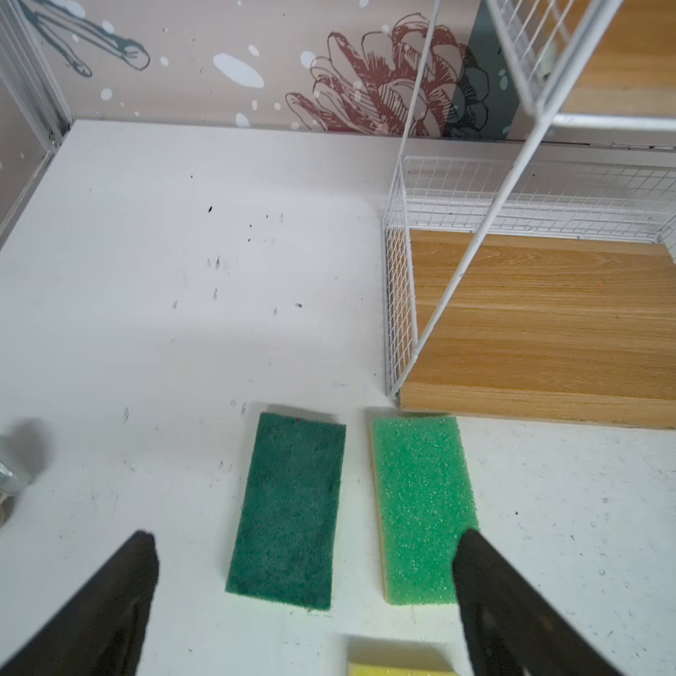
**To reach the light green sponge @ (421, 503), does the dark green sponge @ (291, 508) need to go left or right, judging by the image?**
right

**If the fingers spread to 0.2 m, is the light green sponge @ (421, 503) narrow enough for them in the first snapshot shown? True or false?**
true

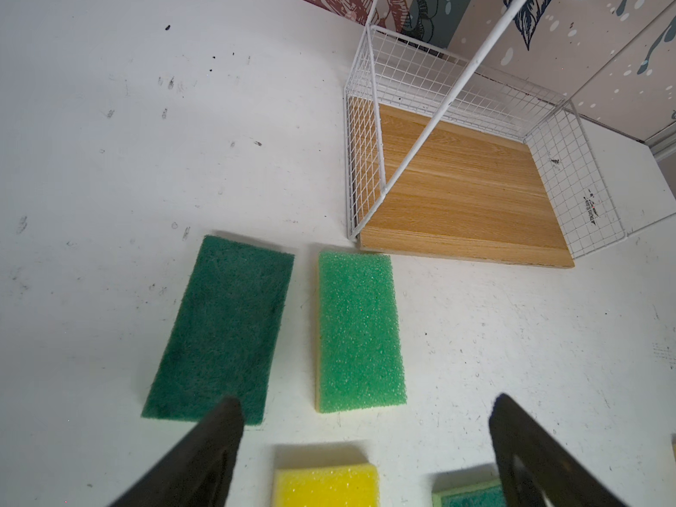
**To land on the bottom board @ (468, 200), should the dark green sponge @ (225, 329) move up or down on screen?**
up

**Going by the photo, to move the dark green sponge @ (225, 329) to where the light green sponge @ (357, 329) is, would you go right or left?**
right

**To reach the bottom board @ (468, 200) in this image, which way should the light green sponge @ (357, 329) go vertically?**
up

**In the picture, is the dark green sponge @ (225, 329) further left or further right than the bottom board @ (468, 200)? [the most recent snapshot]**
left

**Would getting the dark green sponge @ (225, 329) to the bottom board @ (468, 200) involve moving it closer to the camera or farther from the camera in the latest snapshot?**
farther

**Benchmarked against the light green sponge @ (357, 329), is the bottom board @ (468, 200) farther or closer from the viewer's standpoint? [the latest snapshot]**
farther

